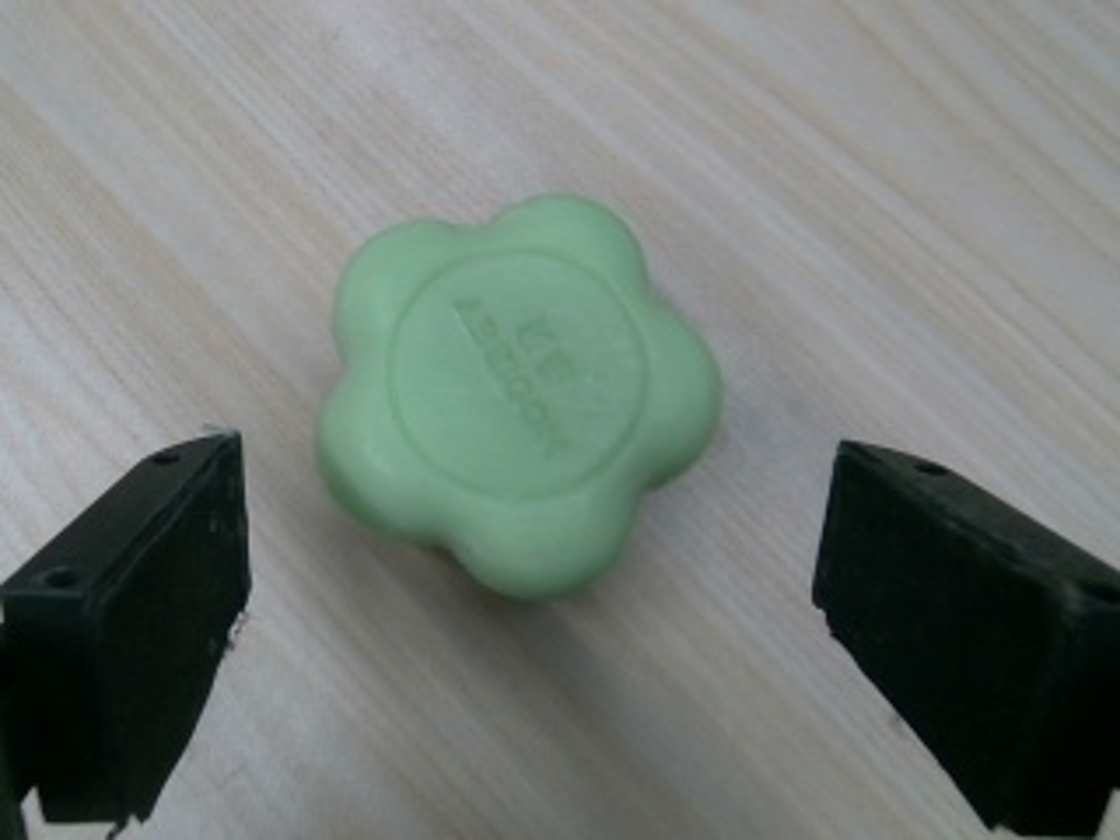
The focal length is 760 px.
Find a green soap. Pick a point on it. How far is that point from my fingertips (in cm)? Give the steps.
Where the fingertips would meet: pixel (517, 463), depth ≈ 11.2 cm
Green soap: pixel (523, 407), depth ≈ 11.4 cm
Ahead = object depth - fingertip depth = 11.4 - 11.2 = 0.2 cm
Right of the fingertips ≈ 0.1 cm
Down from the fingertips ≈ -0.8 cm
Distance = √(ahead² + right² + down²) = √(0.2² + 0.1² + (-0.8)²) = 0.8 cm
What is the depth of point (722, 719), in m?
0.142
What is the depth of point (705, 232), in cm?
15.8
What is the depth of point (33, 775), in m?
0.065
